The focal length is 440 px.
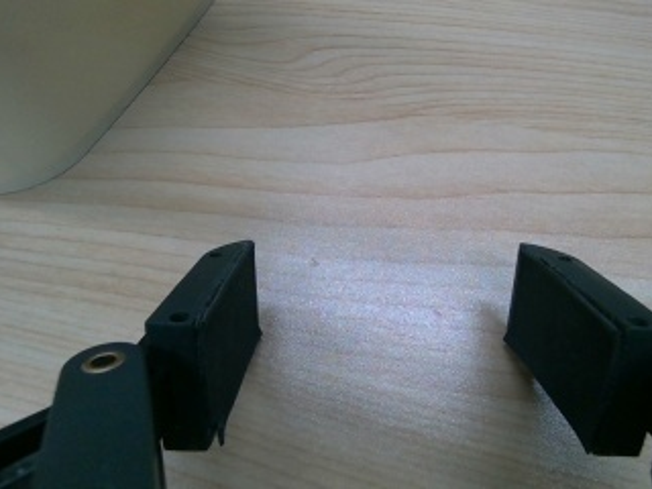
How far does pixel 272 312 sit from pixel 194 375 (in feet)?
0.14

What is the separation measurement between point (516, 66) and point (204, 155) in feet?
0.37

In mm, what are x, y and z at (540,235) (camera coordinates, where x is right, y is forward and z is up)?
(58, 117, 2)

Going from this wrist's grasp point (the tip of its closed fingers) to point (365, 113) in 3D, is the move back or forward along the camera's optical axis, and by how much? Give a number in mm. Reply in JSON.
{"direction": "forward", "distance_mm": 32}

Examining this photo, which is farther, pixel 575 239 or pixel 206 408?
pixel 575 239

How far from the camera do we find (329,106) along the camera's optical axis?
146 millimetres

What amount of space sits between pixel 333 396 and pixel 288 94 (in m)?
0.10

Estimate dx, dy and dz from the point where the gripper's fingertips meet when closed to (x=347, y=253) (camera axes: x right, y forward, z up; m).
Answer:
(-0.008, 0.005, 0.004)

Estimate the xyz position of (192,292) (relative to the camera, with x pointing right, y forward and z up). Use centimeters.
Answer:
(-2.1, 7.2, -0.8)

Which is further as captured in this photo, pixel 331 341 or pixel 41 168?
pixel 41 168

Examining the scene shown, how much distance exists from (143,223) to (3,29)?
5.3 cm

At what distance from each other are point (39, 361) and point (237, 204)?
6.1 cm

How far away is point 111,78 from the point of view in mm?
138

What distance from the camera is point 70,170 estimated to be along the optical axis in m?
0.14

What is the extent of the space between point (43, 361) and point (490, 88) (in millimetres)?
152

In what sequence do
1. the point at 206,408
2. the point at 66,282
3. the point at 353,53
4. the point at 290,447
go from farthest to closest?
1. the point at 353,53
2. the point at 66,282
3. the point at 290,447
4. the point at 206,408

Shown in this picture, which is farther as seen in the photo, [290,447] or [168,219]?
[168,219]

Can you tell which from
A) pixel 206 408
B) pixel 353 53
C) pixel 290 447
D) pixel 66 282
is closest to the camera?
pixel 206 408

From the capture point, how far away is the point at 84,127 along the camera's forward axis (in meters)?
0.13

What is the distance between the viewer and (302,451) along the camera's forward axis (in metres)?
0.09

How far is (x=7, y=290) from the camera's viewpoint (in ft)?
0.38

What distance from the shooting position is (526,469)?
0.292ft

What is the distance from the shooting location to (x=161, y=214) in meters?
0.13

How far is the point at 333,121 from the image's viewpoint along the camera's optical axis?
14.2 cm

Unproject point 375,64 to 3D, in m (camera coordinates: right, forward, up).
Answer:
(0.018, 0.156, 0.064)

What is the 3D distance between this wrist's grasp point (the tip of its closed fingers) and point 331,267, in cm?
1.3

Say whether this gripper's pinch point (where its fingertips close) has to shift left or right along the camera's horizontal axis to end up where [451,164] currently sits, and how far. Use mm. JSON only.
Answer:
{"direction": "right", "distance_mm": 24}
